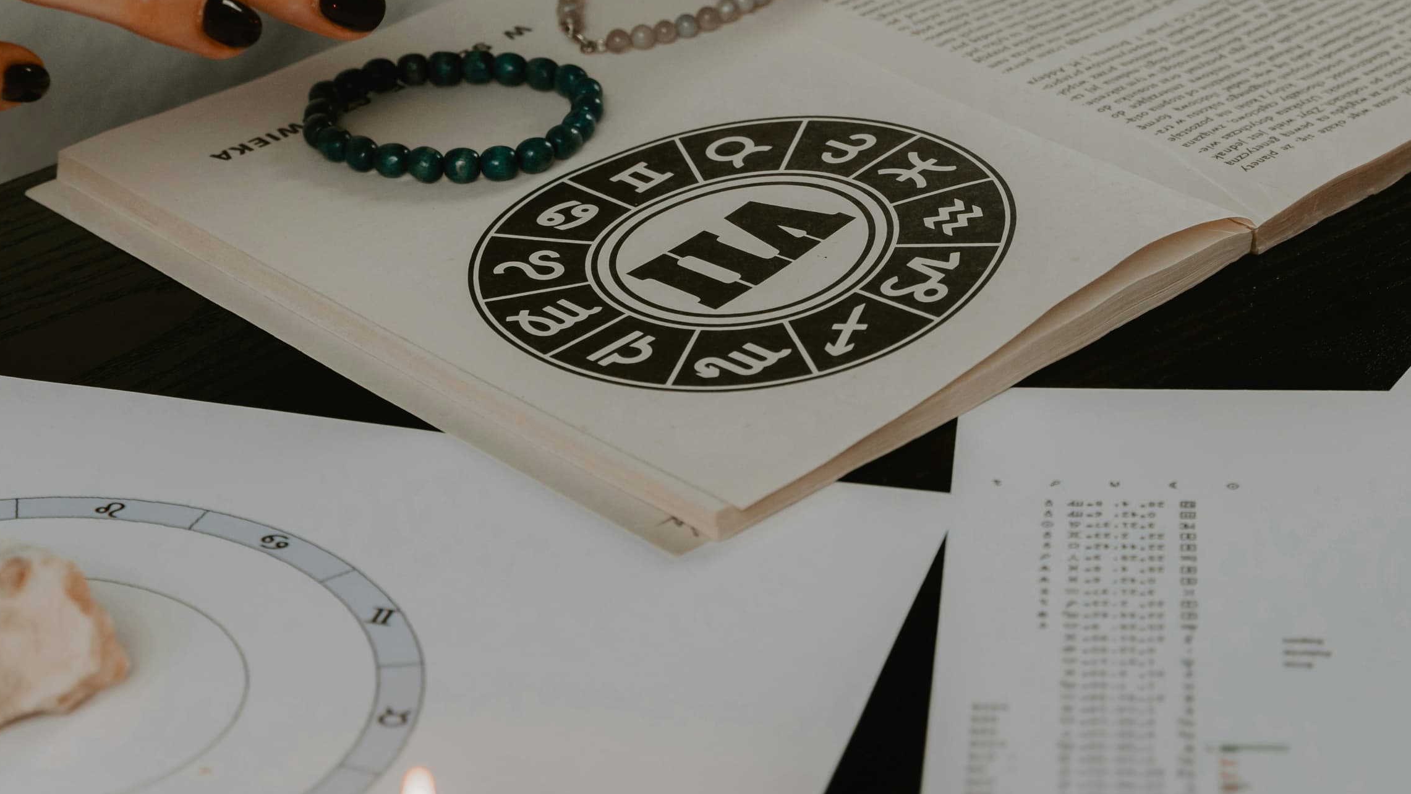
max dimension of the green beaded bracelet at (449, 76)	6.6 cm.
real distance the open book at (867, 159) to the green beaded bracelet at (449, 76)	10.7 cm.
